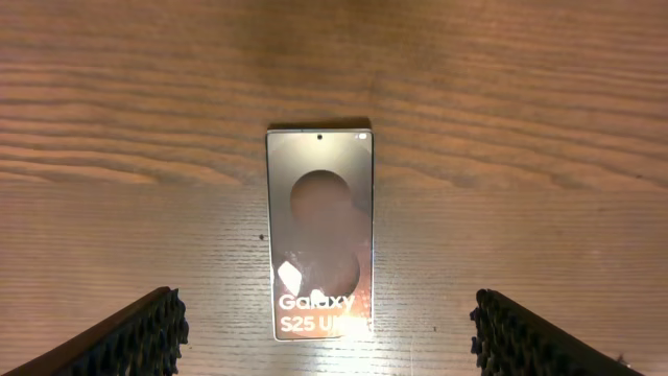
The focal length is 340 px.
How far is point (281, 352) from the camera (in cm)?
27.2
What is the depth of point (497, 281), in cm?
27.4
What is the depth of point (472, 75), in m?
0.24
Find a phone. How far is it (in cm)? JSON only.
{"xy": [318, 156], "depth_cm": 23.8}
